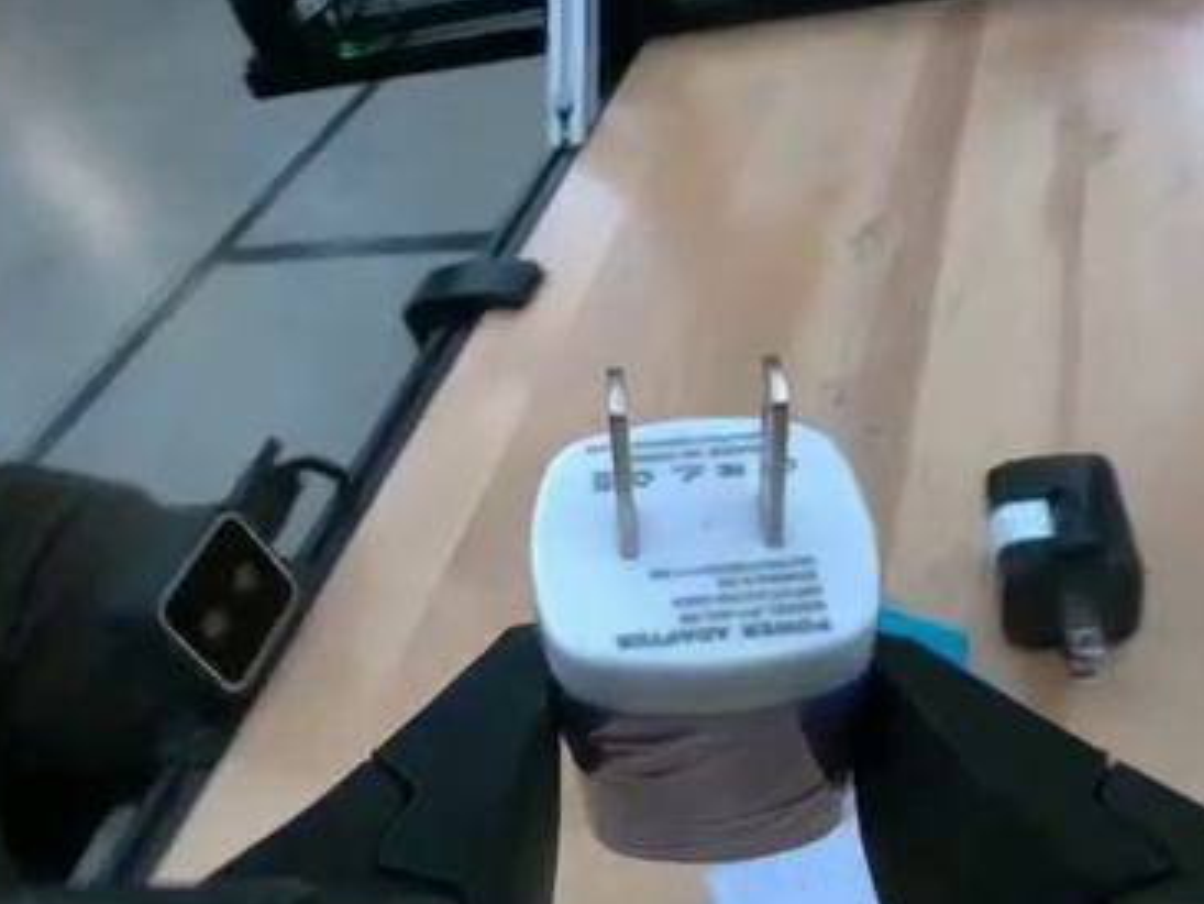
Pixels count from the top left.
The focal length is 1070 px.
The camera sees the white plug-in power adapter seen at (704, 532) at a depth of 3 inches.
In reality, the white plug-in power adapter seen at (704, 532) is 1 inch wide.
